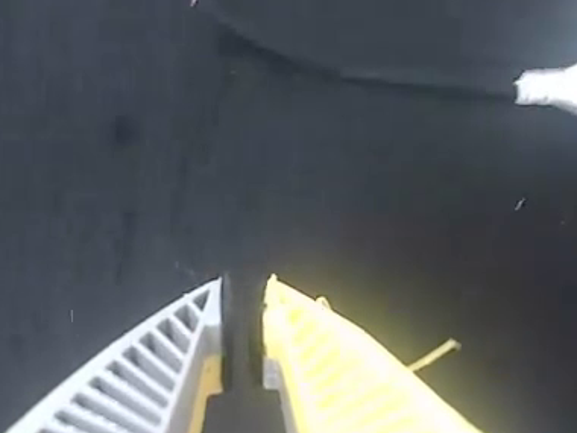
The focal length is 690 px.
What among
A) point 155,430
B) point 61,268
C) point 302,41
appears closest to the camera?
point 155,430

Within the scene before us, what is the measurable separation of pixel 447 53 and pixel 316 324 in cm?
18.0

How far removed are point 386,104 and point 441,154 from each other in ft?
0.092

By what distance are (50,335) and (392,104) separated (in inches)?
5.79

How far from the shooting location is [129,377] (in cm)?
10.2

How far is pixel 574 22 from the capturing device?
0.276 meters

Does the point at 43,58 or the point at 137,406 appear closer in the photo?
the point at 137,406

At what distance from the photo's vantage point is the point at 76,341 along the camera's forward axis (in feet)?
0.763

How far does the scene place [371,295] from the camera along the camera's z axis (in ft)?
0.802

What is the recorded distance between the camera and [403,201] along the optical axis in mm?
254

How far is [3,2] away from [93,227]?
9.3 cm

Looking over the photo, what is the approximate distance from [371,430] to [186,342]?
0.114 ft

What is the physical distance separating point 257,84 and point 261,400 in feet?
0.375

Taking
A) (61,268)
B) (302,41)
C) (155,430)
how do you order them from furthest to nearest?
(302,41) → (61,268) → (155,430)

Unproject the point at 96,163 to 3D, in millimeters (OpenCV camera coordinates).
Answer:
(-68, -19, 247)

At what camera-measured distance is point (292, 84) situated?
26.0cm

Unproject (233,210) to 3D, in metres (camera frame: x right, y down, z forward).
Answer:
(-0.020, -0.002, 0.247)

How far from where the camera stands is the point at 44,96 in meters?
0.251

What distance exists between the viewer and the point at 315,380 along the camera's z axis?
0.345 ft

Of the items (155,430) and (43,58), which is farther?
(43,58)

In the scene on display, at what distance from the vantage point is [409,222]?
0.252 meters

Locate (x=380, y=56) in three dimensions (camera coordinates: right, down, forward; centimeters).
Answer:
(3.6, -6.2, 26.6)
